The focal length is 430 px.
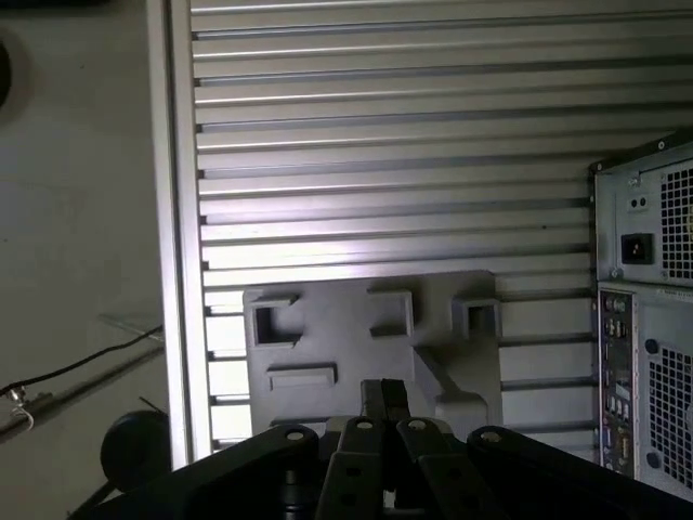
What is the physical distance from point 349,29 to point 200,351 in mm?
307

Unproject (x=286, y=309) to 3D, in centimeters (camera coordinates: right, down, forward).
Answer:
(-5.2, 3.8, 36.7)

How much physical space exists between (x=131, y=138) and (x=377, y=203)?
1.037 meters

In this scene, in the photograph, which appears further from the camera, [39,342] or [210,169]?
[39,342]

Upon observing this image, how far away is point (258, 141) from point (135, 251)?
3.098ft

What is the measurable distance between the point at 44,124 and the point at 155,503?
1397mm

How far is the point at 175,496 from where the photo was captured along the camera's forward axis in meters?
0.083

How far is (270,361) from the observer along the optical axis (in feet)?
1.200

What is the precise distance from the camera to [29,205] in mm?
1164

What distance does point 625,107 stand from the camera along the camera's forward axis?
0.364 m

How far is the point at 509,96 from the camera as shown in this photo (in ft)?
1.197

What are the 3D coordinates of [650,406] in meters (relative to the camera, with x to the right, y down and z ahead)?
(0.217, 0.102, 0.302)

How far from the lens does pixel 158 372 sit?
1177 mm

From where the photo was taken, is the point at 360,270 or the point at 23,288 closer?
the point at 360,270

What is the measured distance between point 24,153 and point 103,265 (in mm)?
375

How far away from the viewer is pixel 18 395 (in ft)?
1.499

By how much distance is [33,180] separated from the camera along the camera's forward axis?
1.161 metres

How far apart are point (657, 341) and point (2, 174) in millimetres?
1480

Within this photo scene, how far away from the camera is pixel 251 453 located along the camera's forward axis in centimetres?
10.0

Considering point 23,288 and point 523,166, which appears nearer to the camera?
point 523,166

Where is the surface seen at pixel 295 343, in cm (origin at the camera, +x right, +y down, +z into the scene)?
(-4.1, 6.3, 34.0)
